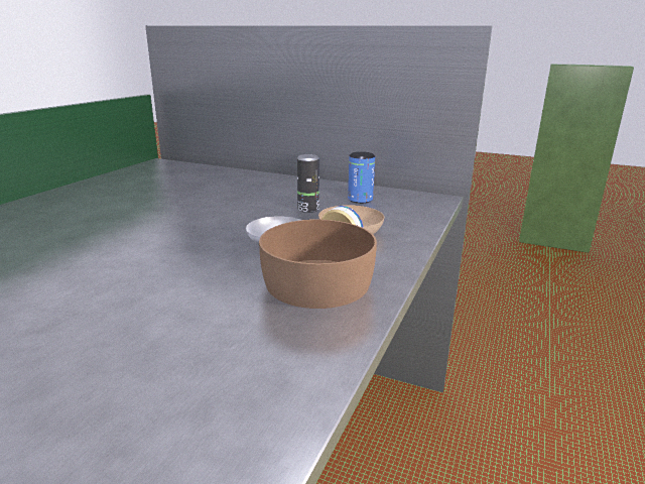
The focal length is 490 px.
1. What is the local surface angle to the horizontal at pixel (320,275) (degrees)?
~89°.
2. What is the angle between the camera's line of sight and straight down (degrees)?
~67°.
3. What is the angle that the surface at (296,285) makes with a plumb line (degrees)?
~5°.
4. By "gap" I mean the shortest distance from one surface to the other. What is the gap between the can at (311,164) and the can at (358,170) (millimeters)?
~100 millimetres.
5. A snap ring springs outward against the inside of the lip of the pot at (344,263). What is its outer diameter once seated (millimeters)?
~190 millimetres.
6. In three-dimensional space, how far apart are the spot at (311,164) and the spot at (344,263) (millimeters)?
~458 millimetres.
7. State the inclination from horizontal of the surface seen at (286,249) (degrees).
~82°.
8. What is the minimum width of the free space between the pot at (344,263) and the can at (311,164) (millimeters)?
~264 millimetres.
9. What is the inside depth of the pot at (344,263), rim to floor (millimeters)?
~78 millimetres.
